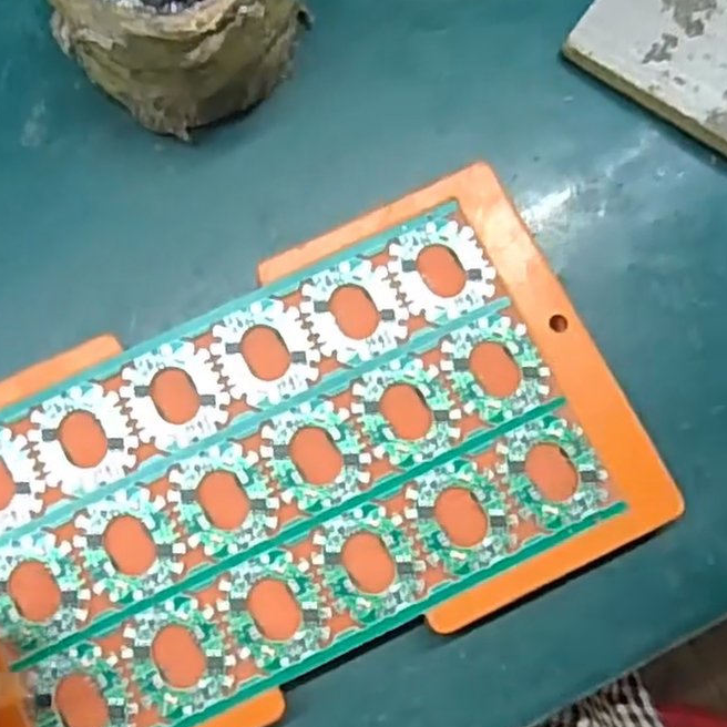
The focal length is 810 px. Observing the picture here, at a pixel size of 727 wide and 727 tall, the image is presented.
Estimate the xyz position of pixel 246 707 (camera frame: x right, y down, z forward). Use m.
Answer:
(-0.037, 0.109, 0.249)

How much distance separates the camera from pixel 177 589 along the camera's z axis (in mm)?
254

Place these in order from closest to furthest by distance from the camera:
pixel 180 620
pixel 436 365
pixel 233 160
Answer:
pixel 180 620, pixel 436 365, pixel 233 160

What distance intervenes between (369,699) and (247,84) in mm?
221

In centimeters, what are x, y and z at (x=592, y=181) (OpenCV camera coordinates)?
(8.5, -6.8, 31.7)

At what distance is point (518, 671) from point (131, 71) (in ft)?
0.796

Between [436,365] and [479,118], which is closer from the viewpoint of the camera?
[436,365]

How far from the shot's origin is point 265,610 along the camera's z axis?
0.837 feet

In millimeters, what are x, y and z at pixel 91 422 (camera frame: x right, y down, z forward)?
(-92, 20, 265)

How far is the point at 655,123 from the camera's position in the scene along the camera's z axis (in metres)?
0.322

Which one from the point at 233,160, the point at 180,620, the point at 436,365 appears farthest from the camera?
the point at 233,160

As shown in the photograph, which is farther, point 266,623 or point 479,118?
point 479,118

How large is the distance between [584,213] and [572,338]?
56 mm

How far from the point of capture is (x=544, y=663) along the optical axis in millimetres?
275

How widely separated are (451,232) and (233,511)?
4.84 inches

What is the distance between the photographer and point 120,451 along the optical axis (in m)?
0.263

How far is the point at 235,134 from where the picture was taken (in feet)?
1.014

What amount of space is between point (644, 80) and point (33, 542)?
274 mm

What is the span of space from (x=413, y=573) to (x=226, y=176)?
0.161m

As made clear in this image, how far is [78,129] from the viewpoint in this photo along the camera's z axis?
0.304m

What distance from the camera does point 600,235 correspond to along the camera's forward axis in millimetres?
313

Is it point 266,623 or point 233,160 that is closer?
point 266,623

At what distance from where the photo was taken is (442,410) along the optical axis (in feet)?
0.904
